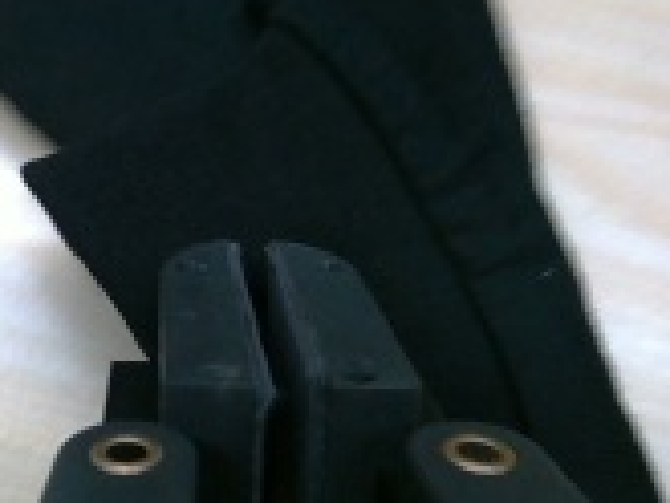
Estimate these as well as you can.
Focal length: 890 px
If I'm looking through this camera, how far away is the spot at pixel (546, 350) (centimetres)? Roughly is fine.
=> about 12cm
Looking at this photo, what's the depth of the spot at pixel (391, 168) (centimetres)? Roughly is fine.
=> about 14cm
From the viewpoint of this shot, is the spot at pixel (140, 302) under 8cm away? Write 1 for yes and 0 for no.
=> 0
